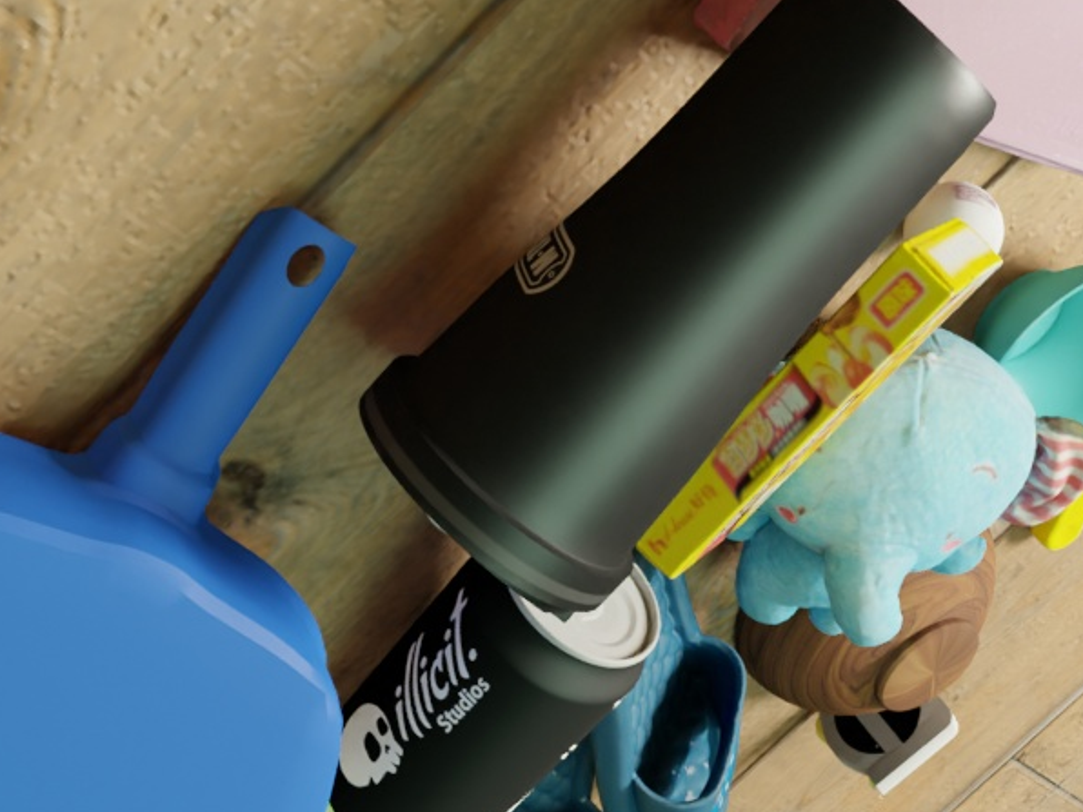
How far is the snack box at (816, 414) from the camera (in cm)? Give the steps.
Endpoints: (975, 229), (650, 561)
True size ≈ 16.7 cm
Size in pixels = √((975 - 650)² + (561 - 229)²) = 465 px
Focal length ≈ 1670 px
Depth = focal length · true size / size in pixels = 1670 · 16.7 / 465 = 60.0 cm
